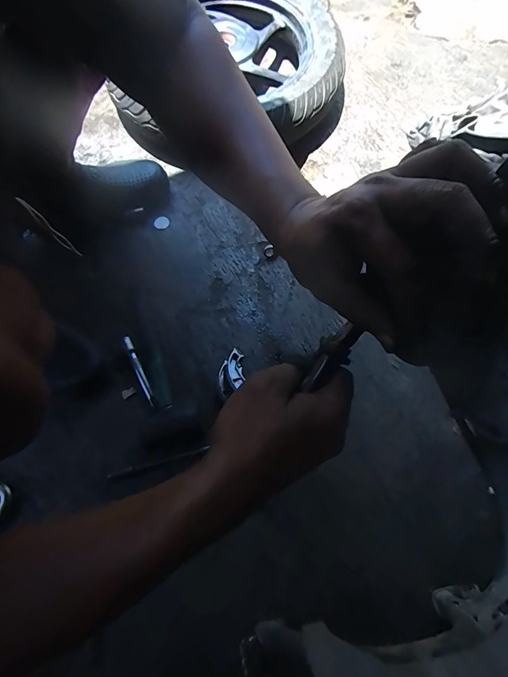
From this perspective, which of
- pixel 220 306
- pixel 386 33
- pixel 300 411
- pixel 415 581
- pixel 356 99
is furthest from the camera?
pixel 386 33

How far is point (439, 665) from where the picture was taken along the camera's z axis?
0.799 ft

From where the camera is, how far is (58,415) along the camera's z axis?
509mm

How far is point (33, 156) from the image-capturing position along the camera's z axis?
0.55 meters

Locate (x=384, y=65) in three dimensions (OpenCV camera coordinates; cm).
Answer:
(31.3, -65.6, 78.6)

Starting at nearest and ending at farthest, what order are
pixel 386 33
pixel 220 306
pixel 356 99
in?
pixel 220 306 → pixel 356 99 → pixel 386 33

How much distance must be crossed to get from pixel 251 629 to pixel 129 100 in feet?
2.92

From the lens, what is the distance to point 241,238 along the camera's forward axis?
624 mm

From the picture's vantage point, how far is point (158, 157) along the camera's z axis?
682 mm

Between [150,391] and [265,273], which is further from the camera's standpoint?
[265,273]

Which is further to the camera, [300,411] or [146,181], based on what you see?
[146,181]

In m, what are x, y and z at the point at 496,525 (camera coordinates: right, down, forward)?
(0.355, 0.274, 0.481)

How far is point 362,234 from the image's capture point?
0.631 feet

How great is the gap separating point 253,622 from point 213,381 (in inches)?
12.72

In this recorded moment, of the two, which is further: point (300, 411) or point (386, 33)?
point (386, 33)

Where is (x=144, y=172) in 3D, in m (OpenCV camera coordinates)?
(-0.205, -0.311, 0.612)

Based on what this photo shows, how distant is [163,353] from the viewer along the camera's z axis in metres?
0.54

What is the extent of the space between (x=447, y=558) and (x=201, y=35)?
66.4 cm

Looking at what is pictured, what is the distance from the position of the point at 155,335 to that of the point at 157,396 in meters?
0.10

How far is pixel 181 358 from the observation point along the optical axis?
1.768ft

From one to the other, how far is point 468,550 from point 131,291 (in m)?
0.66

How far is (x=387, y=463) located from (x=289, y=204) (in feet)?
1.36

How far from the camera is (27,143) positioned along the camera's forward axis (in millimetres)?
537
